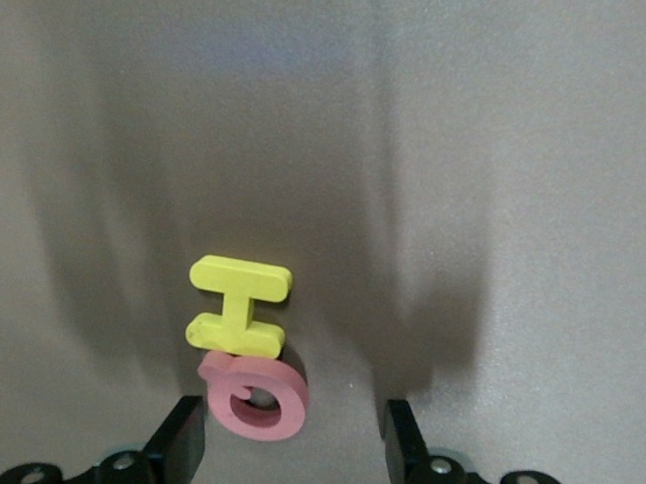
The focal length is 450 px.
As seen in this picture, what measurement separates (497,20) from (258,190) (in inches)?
3.23

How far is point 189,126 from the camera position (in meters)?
0.139

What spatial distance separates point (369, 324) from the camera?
145 mm

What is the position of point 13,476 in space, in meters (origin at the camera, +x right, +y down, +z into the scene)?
(-0.072, 0.054, 0.101)

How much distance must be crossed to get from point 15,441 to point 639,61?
0.800ft

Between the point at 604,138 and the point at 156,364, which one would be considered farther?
the point at 156,364

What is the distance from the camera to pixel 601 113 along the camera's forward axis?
0.126 meters

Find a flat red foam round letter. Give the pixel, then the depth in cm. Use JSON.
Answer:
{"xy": [255, 393], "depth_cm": 14.9}

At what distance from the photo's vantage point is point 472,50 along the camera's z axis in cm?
12.6

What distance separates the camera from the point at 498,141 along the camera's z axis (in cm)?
13.0

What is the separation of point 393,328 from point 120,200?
9.7cm

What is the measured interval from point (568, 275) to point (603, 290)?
0.038 feet

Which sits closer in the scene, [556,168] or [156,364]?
[556,168]

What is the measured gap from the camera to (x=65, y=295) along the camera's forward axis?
0.509 feet

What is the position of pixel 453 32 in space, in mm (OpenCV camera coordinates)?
(36, -58, 126)

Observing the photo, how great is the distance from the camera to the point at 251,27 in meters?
0.131

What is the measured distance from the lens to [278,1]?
0.129 meters
